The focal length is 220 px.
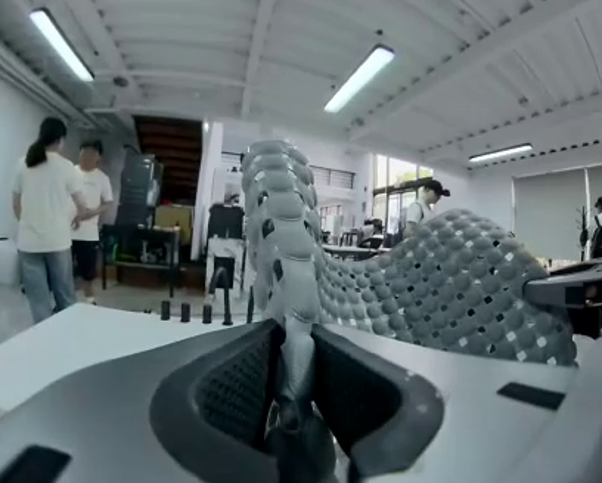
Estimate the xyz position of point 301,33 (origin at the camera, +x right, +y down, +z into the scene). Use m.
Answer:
(0.028, -1.864, 1.507)

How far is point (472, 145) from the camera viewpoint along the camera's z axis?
319.0 cm

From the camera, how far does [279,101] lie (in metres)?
2.79

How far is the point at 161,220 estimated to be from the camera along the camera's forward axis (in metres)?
2.81

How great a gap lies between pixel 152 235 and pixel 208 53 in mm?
2301

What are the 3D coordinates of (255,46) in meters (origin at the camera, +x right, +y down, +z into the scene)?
(-0.395, -1.752, 1.544)

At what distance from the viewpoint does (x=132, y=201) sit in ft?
9.10

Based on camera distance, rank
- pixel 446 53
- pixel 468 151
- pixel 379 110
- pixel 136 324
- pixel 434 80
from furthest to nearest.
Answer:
pixel 468 151 > pixel 379 110 > pixel 434 80 > pixel 446 53 > pixel 136 324

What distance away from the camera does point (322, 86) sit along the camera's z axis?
7.746ft

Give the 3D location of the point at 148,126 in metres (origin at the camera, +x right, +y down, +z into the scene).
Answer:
(-2.537, -1.862, 2.922)

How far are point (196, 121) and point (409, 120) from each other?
342.3cm

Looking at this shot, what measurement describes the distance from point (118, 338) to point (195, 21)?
2.42 meters

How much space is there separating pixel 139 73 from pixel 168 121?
139.3 centimetres

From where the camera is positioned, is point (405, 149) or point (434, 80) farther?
point (405, 149)

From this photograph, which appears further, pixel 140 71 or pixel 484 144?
pixel 484 144

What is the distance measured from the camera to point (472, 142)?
10.351 feet

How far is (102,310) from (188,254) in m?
2.53

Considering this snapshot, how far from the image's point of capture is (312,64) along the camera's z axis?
76.85 inches

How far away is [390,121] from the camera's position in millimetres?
3092

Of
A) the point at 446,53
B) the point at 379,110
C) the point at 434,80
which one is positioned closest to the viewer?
the point at 446,53

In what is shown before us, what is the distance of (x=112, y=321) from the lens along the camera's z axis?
764mm

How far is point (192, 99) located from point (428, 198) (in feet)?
10.90

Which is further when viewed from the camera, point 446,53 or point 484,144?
point 484,144
